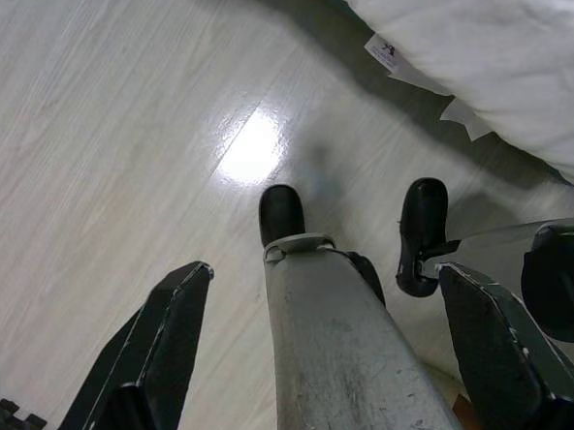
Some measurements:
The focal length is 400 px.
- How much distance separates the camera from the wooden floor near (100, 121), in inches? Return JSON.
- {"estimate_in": 24.7}
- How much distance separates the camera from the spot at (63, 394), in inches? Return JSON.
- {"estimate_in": 26.1}
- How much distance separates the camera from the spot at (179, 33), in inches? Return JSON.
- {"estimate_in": 23.7}
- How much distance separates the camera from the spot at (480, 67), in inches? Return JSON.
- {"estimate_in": 12.8}
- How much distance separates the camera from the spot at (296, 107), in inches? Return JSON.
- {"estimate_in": 24.4}
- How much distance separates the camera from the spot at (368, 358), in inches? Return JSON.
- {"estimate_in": 6.1}
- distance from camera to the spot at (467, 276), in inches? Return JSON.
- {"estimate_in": 4.0}
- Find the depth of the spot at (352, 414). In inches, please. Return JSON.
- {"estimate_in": 5.2}
